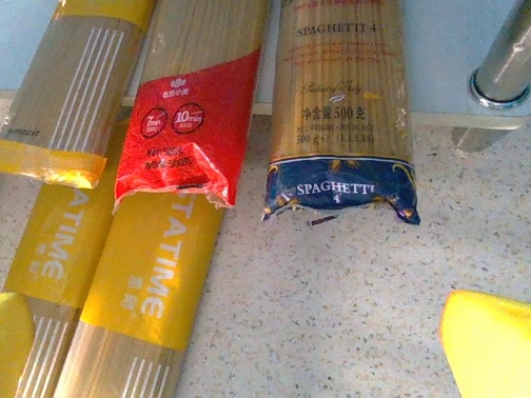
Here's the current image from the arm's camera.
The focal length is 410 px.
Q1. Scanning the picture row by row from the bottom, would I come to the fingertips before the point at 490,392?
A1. no

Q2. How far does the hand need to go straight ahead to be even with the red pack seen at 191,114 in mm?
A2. 162

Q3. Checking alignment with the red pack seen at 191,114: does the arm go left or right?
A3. left

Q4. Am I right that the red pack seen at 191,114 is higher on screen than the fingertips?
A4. yes

